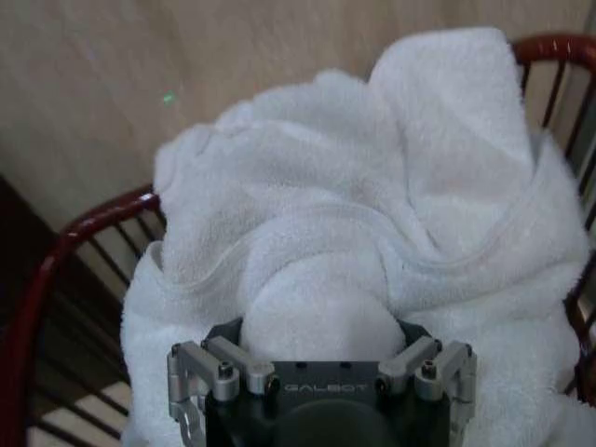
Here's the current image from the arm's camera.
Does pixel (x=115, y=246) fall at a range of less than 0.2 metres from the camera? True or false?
false
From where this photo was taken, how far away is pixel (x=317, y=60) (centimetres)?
~26 centimetres
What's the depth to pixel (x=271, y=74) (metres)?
~0.26 metres
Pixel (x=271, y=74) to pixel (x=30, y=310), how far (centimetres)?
~22 centimetres
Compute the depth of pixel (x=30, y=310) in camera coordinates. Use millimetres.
~196 millimetres
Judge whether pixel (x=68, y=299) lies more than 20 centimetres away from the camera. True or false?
true
